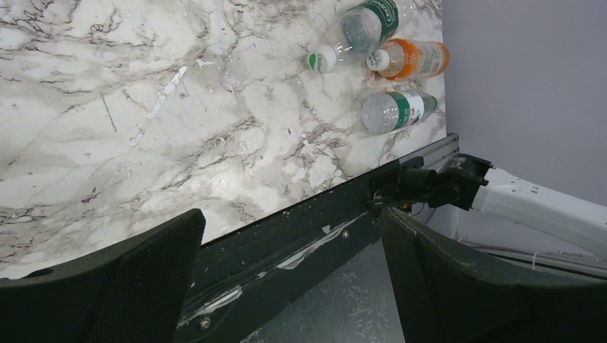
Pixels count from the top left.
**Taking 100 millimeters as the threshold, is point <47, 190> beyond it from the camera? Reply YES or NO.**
YES

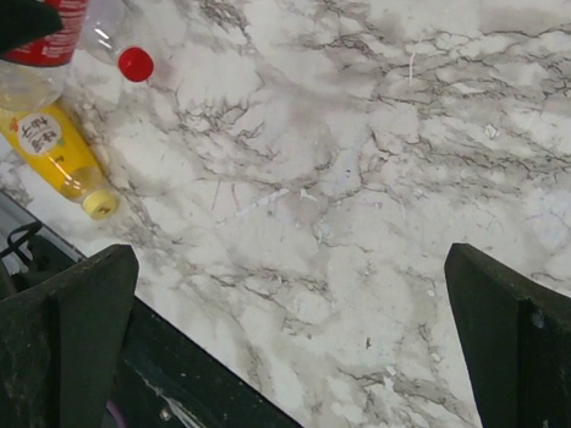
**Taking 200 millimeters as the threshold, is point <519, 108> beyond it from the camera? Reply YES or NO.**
YES

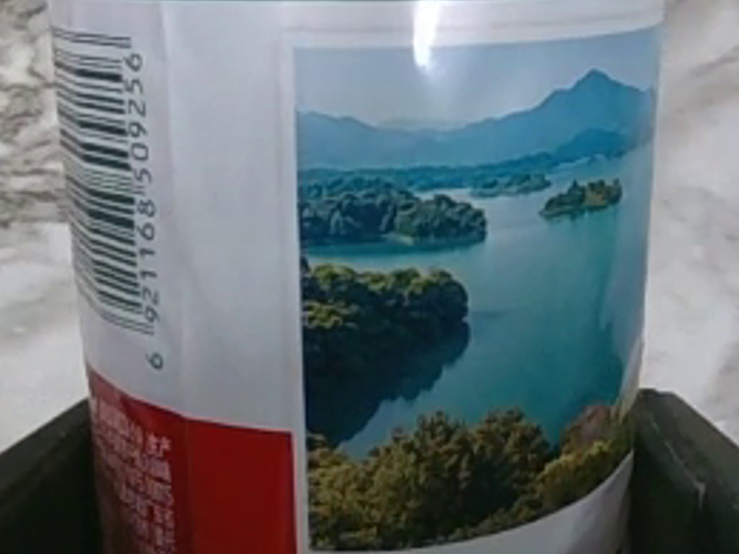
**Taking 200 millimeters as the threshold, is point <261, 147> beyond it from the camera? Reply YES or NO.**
NO

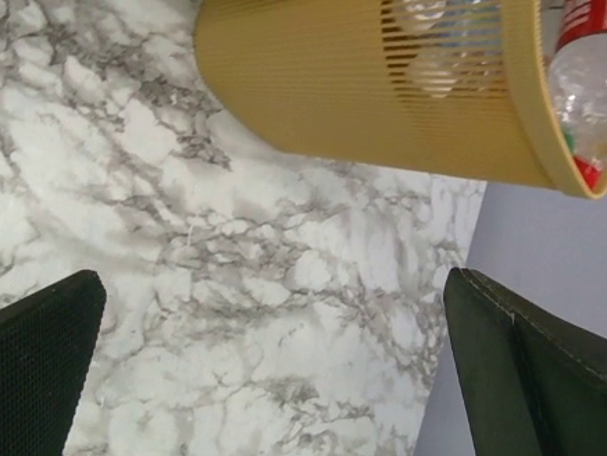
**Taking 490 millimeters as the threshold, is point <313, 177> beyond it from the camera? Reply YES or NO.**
YES

